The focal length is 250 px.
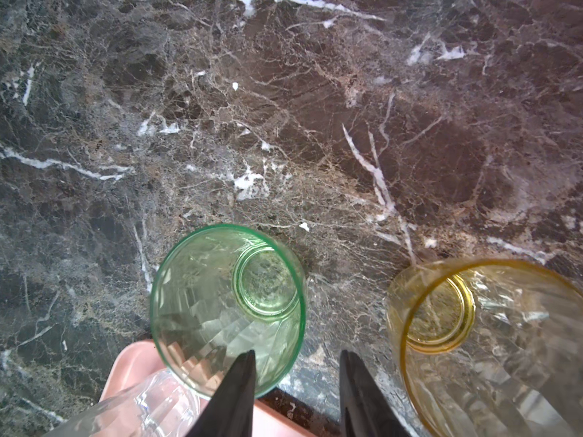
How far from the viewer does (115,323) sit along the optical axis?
0.237 meters

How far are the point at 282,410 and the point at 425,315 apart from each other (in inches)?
5.51

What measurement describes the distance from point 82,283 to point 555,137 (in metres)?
0.426

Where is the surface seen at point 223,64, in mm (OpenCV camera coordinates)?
(-63, -133, 233)

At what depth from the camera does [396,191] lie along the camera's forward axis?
0.655ft

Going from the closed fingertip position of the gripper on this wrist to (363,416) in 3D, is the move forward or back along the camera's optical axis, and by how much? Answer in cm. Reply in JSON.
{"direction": "back", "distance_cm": 3.3}

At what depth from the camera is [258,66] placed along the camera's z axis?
0.227 m

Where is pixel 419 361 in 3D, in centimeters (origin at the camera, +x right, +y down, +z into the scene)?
(10.1, 10.5, 18.8)

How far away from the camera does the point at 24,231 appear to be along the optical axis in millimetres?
262

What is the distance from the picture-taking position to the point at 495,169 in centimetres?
18.8

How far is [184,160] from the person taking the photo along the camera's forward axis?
23.4cm

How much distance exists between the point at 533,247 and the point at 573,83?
0.118m

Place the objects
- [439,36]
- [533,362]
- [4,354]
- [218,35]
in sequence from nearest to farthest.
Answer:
[533,362] < [439,36] < [218,35] < [4,354]

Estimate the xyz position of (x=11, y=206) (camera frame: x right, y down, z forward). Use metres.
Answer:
(-0.296, -0.012, 0.266)

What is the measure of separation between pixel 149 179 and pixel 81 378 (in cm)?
19.4

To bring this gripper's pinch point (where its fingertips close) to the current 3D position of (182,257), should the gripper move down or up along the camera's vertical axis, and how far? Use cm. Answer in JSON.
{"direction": "up", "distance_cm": 3.3}

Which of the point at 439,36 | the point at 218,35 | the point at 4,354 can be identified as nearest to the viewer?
the point at 439,36

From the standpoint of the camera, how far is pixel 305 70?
0.718ft

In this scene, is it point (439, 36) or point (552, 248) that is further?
point (439, 36)

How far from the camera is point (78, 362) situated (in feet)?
0.792

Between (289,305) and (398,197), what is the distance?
4.85 inches

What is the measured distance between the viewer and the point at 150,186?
23.9 cm

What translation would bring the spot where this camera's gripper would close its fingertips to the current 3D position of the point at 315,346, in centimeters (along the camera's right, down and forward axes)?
(2.0, 4.7, 11.0)

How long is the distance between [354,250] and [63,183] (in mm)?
296

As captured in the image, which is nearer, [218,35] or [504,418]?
[504,418]

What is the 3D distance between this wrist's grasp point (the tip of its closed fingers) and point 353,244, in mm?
126

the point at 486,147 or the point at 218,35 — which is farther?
the point at 218,35
